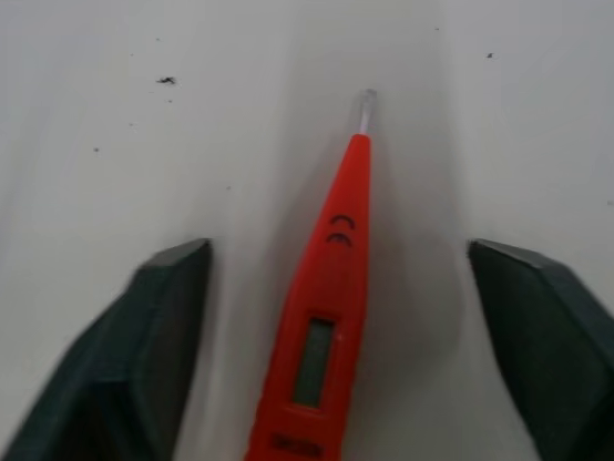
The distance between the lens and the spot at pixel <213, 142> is 4 inches.
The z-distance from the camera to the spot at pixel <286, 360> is 3 inches.
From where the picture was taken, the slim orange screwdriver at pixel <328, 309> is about 3 inches away.
